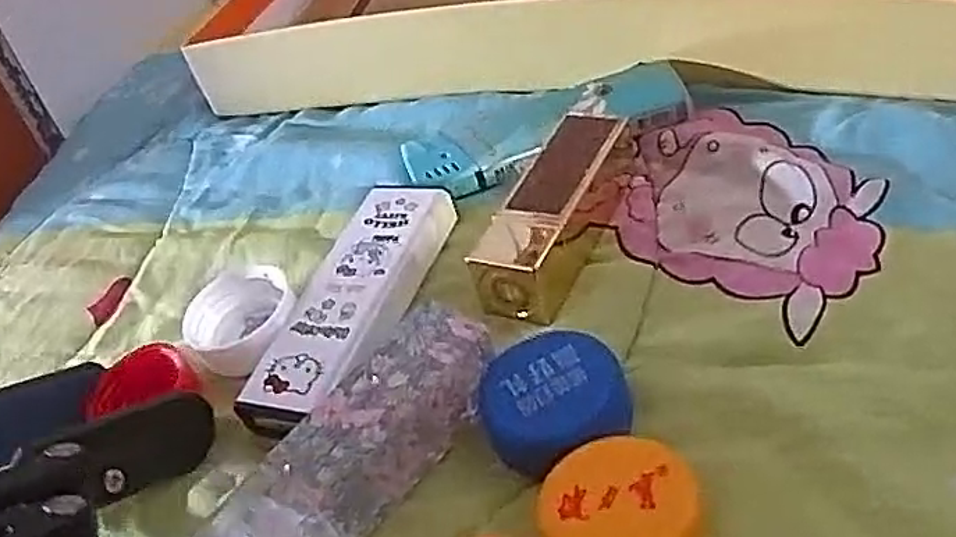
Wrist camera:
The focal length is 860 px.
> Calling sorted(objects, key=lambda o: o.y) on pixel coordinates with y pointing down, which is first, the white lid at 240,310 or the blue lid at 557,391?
the white lid
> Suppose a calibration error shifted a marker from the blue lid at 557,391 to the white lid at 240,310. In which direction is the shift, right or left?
left
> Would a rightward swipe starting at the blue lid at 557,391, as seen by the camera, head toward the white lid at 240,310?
no
